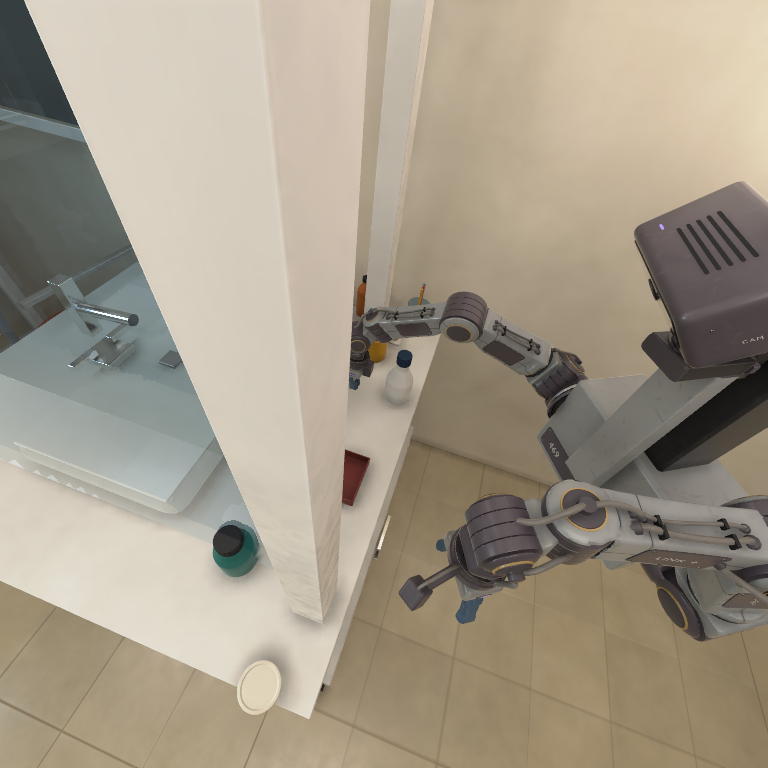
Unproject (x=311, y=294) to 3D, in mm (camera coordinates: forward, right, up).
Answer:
(154, -30, 37)

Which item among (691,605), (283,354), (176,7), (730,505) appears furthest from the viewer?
(691,605)

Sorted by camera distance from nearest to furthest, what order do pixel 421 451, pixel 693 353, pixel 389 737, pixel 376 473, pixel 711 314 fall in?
pixel 711 314, pixel 693 353, pixel 376 473, pixel 389 737, pixel 421 451

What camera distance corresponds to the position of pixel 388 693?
1355 millimetres

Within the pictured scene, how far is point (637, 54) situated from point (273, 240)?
108.8 centimetres

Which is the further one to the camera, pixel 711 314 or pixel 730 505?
pixel 730 505

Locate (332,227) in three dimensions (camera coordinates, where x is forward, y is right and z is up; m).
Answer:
(0.153, -0.021, 0.065)

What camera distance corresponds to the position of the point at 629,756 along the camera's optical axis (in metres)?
1.316

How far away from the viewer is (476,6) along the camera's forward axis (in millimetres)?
805

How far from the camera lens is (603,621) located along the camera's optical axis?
1.586m

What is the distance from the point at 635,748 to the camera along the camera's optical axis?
1.332m

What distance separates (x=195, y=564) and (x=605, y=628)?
1.679 m

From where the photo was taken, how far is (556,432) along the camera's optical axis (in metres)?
0.789

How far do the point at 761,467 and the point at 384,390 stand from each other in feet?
5.057

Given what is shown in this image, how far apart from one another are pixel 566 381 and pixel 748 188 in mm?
464

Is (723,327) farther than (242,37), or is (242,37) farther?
(723,327)

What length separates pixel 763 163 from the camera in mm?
840

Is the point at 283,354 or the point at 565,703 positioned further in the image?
the point at 565,703

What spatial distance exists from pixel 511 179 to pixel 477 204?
11.0 centimetres

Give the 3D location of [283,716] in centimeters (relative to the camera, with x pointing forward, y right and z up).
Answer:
(128.5, -34.9, -115.4)

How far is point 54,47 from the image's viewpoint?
100 millimetres

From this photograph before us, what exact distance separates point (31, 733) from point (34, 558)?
3.142 feet

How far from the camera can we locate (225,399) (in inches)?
8.25
